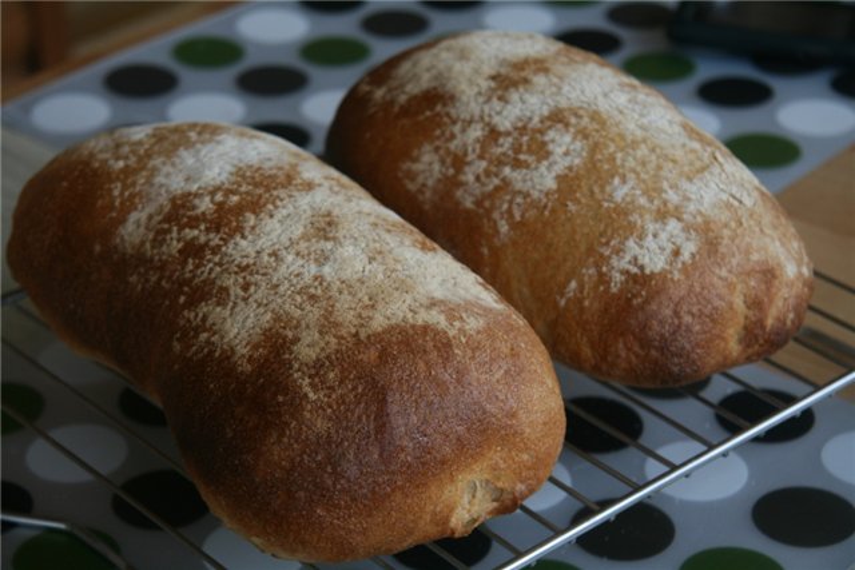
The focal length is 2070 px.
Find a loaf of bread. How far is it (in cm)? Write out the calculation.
Position in the image: (293, 339)
Edges: (44, 171), (525, 495)
Span in the image = √((525 − 44)² + (495 − 171)²) = 580 px
Physical span ≈ 21.0 cm
Distance from the camera = focal length × physical span / span in the image = 2070 × 21.0 / 580 = 74.9 cm
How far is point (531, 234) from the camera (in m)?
0.822
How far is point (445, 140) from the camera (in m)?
0.860
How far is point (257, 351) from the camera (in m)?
0.735
